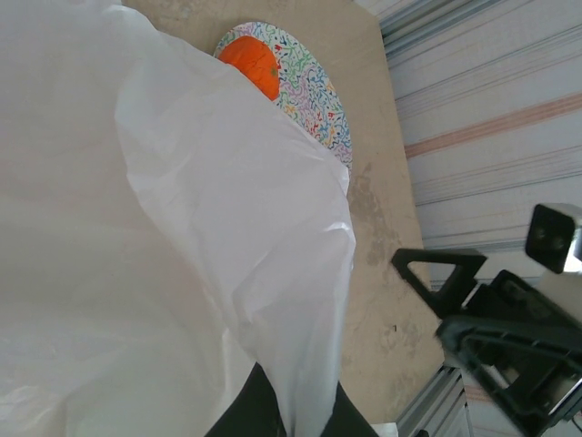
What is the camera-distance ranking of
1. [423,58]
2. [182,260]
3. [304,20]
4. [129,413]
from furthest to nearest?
[423,58] → [304,20] → [182,260] → [129,413]

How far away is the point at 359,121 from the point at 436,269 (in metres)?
0.368

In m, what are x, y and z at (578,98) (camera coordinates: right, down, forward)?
(0.479, -0.192, 0.576)

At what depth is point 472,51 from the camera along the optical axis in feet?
2.198

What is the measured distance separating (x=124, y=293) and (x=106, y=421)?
89 millimetres

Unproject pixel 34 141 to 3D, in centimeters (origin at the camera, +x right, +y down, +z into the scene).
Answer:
(-17.7, -5.2, 24.6)

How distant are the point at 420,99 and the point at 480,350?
63.4 cm

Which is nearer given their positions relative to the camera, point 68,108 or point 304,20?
point 68,108

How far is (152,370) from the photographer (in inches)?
11.03

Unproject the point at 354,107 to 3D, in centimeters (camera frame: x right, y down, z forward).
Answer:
(11.2, -18.0, 59.0)

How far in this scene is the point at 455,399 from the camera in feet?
2.300

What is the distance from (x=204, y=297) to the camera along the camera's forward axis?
32.2 centimetres

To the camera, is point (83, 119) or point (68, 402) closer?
point (68, 402)

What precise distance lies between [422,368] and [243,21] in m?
0.615

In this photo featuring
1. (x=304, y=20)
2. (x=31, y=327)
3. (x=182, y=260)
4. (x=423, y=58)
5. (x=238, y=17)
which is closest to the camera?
(x=31, y=327)

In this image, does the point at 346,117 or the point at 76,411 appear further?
the point at 346,117

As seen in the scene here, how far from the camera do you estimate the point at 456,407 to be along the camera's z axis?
698 mm

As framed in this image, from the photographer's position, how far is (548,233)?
236 millimetres

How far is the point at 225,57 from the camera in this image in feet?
1.133

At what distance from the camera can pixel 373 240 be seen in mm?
565

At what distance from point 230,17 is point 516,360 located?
1.405 feet

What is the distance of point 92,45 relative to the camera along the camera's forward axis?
27.6 centimetres

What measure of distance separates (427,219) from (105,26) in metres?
0.676
